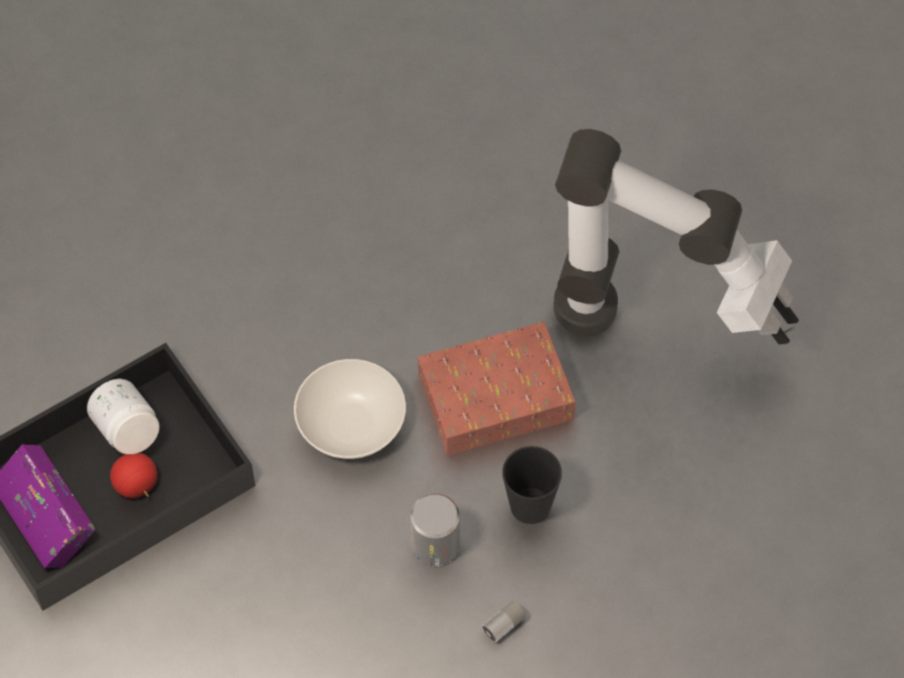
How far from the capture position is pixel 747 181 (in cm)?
417.7

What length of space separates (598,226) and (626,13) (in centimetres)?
68.8

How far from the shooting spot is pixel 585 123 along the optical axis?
4238 millimetres

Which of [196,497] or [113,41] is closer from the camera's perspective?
[196,497]

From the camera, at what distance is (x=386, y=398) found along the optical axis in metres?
3.951

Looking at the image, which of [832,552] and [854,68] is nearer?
[832,552]

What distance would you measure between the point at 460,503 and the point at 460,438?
102mm

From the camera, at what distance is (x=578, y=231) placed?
3.808 meters

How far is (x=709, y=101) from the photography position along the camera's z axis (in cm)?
425.8

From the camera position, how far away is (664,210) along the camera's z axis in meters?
3.738

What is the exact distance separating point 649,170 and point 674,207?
1.495 ft

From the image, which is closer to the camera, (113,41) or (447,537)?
(447,537)

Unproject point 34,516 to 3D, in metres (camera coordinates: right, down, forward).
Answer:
(-0.637, 0.272, 3.813)

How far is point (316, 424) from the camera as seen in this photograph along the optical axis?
12.929ft

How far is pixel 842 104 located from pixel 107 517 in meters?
1.430

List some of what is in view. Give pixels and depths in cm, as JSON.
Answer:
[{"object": "can", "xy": [435, 530], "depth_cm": 373.9}, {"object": "jar", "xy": [123, 417], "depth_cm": 381.2}]

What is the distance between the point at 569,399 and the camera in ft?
12.808

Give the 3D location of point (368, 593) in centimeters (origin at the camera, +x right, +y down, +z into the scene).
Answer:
(-12.7, 38.8, 380.8)
